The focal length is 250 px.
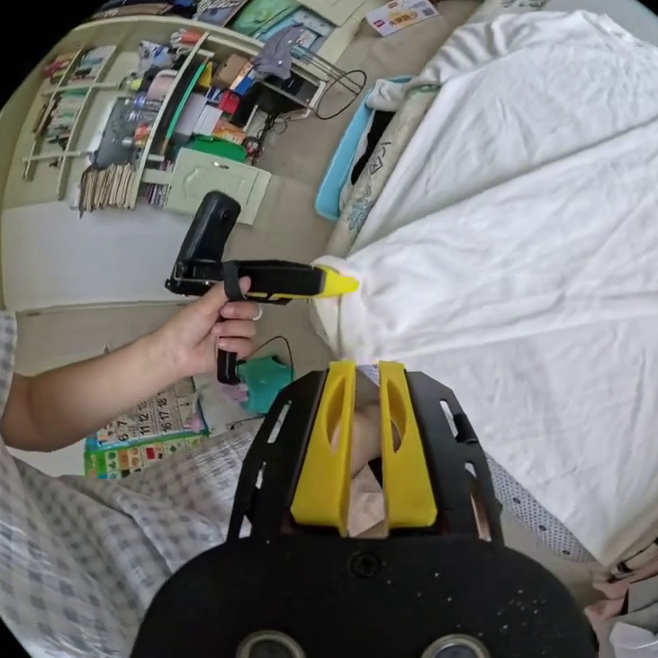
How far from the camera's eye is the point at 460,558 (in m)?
0.033

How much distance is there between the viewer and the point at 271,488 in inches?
2.42

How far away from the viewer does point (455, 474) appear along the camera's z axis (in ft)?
0.188

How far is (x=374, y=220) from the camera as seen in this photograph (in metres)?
0.256

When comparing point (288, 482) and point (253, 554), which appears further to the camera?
point (288, 482)

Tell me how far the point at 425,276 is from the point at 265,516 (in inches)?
8.53

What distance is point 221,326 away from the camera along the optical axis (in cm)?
23.1

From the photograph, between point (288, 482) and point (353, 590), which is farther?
point (288, 482)

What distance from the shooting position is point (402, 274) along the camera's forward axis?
0.228m

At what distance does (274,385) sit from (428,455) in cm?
138.1

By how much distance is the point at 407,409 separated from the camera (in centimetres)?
8.2

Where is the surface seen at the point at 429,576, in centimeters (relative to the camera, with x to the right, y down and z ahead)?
(1.8, 4.9, 3.1)

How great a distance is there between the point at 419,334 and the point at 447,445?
170 millimetres

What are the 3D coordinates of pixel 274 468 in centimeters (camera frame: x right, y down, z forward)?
(-1.7, 4.0, 6.7)

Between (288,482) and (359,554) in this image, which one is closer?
(359,554)

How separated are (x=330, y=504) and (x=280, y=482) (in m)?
0.016

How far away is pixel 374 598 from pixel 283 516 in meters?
0.032

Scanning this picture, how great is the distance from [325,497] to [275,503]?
0.045ft

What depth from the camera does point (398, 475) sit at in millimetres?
61

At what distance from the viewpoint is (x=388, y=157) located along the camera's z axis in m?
0.252

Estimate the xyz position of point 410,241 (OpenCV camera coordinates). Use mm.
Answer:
(73, -84, 223)
